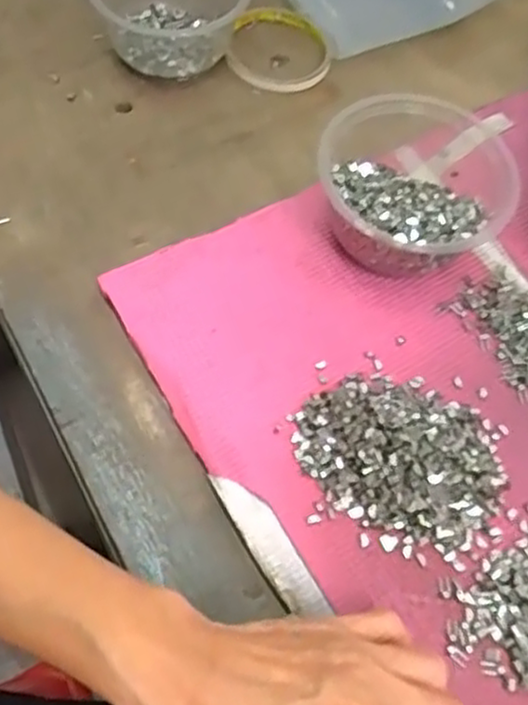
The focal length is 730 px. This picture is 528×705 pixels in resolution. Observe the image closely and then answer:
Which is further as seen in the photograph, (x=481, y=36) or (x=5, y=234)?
(x=481, y=36)

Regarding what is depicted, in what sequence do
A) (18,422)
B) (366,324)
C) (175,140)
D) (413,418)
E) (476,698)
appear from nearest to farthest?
(476,698)
(413,418)
(366,324)
(175,140)
(18,422)

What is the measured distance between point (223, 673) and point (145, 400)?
0.17 metres

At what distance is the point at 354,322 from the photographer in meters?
0.44

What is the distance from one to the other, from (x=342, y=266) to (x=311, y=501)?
0.15 m

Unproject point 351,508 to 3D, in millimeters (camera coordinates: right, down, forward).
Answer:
(45, 80, 383)

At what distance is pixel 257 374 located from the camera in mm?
417

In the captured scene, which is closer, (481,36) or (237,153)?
(237,153)

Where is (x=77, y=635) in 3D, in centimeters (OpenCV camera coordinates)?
(-7.3, 11.0, 28.9)

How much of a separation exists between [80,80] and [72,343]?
21.5cm

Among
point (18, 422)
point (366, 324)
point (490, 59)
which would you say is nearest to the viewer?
point (366, 324)

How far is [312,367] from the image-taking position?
421 millimetres

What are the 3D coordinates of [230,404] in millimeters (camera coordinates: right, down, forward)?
(-19, 28, 407)

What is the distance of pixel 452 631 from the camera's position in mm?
362

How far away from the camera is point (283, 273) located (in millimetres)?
446

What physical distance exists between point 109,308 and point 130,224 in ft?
0.21

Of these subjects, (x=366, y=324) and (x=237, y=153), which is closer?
(x=366, y=324)

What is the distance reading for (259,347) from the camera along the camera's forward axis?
42.5cm

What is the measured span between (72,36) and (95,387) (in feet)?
0.97

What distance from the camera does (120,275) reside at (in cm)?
43.5

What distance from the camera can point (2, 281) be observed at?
1.445 feet

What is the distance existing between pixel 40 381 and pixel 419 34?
399mm

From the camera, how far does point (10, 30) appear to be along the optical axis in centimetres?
53.9
